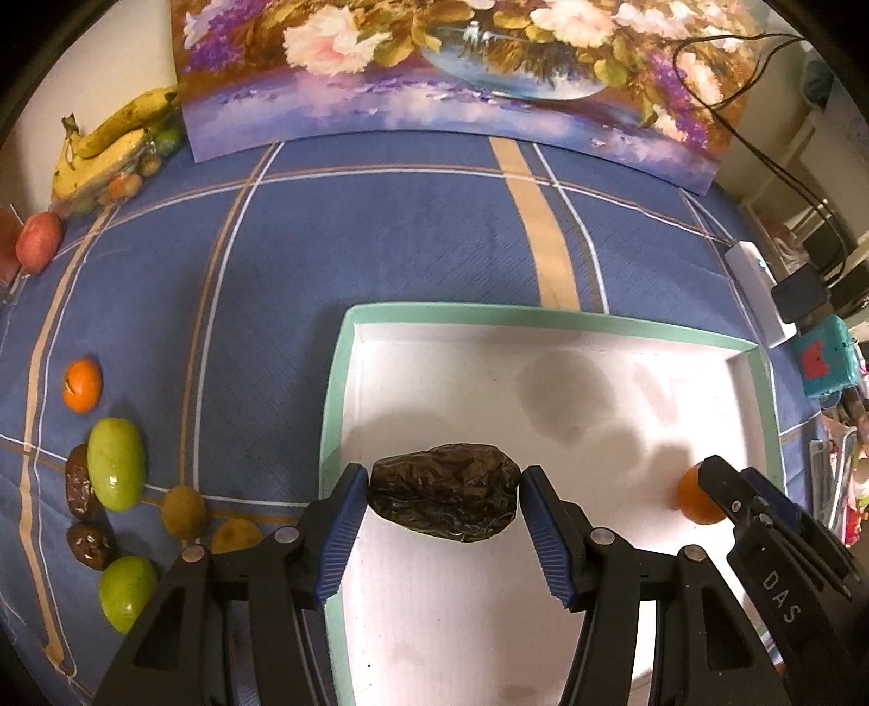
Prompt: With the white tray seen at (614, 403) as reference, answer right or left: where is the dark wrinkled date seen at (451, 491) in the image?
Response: left

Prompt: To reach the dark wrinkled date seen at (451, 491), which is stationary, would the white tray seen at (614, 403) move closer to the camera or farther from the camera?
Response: closer

